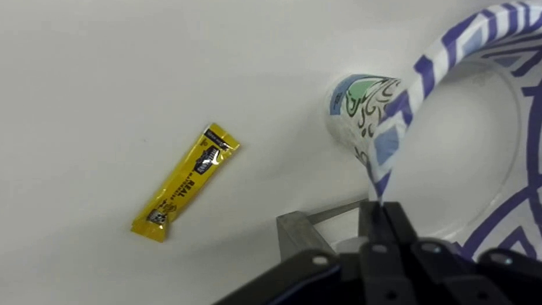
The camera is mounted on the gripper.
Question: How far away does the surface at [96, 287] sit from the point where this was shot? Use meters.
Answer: Maybe 0.362 m.

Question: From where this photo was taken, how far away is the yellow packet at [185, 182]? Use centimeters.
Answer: Roughly 35.3 cm.

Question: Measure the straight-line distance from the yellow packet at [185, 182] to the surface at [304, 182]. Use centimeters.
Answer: approx 10.9 cm

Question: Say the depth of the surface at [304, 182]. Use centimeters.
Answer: Roughly 39.4 cm from the viewpoint.

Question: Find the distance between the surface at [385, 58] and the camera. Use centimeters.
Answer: About 37.6 cm.

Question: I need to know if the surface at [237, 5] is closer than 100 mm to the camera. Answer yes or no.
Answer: No.

